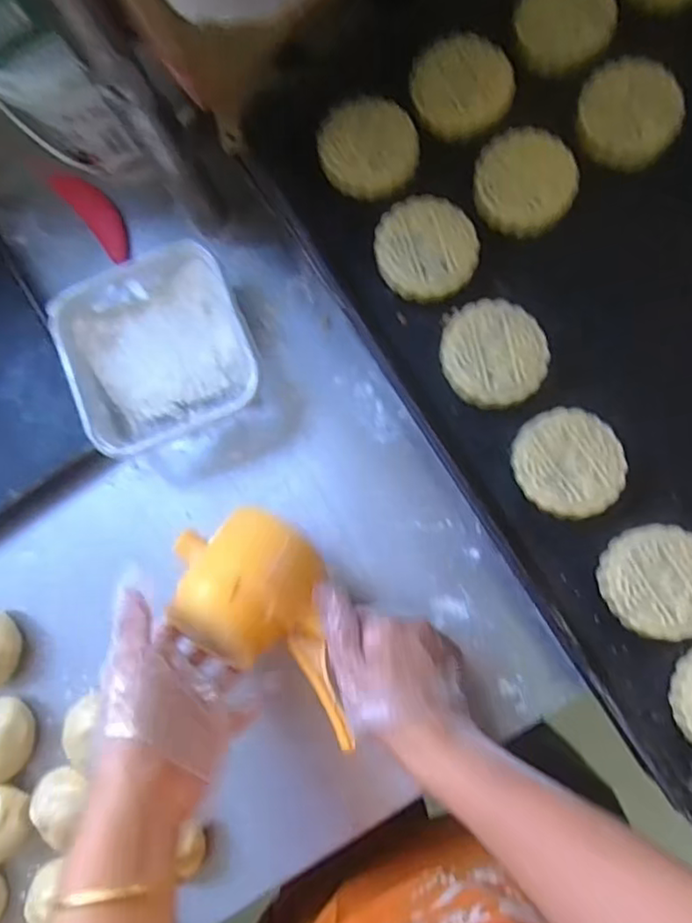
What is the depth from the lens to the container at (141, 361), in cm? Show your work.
Edge pixels: (68, 385), (243, 315)
True span parallel to the image plane ~ 16.8 cm
Apparent span = sqrt((243 - 68)**2 + (385 - 315)**2) = 188 px
Focal length ~ 630 px
Depth = focal length * true span / apparent span = 630 * 16.8 / 188 = 56.3 cm
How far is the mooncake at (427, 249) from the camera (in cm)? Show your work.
Edge pixels: (425, 195), (425, 303)
True span parallel to the image plane ~ 7.9 cm
Apparent span = 303 - 195 = 108 px
Depth = focal length * true span / apparent span = 630 * 7.9 / 108 = 46.1 cm
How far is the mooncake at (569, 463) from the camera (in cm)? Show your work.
Edge pixels: (510, 463), (627, 463)
True span parallel to the image plane ~ 8.1 cm
Apparent span = 627 - 510 = 117 px
Depth = focal length * true span / apparent span = 630 * 8.1 / 117 = 43.6 cm
